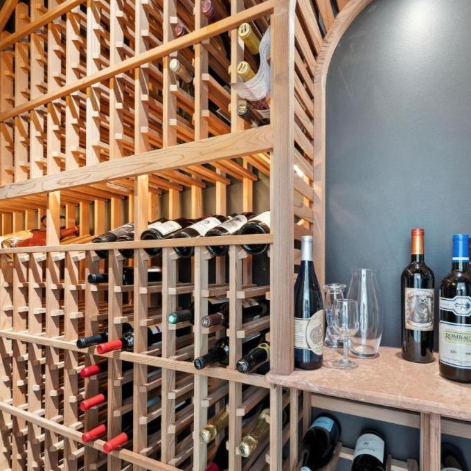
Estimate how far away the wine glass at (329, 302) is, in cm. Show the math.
Opposite edges: (334, 283), (334, 349)
Physical span ≈ 17.0 cm
Span in the image = 349 - 283 = 66 px
Focal length ≈ 290 px
Distance = focal length × physical span / span in the image = 290 × 17.0 / 66 = 74.7 cm
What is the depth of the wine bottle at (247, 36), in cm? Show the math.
Opposite edges: (240, 24), (258, 53)
Physical span ≈ 8.9 cm
Span in the image = √((258 - 240)² + (53 - 24)²) = 34 px
Distance = focal length × physical span / span in the image = 290 × 8.9 / 34 = 75.9 cm
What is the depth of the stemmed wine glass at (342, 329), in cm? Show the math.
Opposite edges: (345, 298), (342, 368)
Physical span ≈ 17.4 cm
Span in the image = √((345 - 342)² + (368 - 298)²) = 70 px
Distance = focal length × physical span / span in the image = 290 × 17.4 / 70 = 72.1 cm
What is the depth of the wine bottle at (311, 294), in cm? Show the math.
Opposite edges: (309, 236), (308, 370)
Physical span ≈ 33.4 cm
Span in the image = √((309 - 308)² + (370 - 236)²) = 134 px
Distance = focal length × physical span / span in the image = 290 × 33.4 / 134 = 72.3 cm
